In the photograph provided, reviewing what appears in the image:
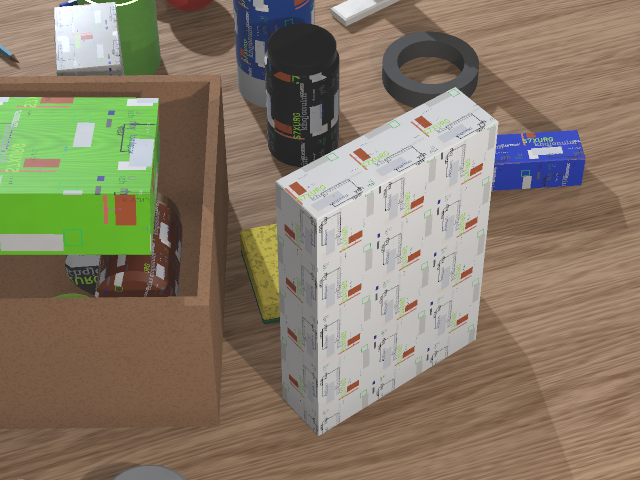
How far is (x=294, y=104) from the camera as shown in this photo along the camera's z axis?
1620mm

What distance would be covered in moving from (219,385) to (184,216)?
0.240 meters

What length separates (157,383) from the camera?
55.35 inches

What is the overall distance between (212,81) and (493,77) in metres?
0.402

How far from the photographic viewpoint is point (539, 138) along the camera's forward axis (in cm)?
166.2

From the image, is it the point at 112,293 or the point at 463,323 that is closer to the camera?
the point at 112,293

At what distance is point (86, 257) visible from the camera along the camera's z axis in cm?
150.8

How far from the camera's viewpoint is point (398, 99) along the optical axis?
176.2cm

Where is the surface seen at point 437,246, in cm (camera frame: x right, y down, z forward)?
(10.3, 0.6, 137.6)

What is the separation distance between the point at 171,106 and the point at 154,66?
0.834 feet

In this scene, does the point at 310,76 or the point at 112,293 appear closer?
the point at 112,293

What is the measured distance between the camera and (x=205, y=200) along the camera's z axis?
1.417 meters

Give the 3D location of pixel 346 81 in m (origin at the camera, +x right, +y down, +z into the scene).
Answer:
(0.030, -0.180, 1.788)

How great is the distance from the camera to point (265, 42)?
1690mm

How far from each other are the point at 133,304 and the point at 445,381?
0.328m

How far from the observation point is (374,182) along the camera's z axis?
4.157 feet
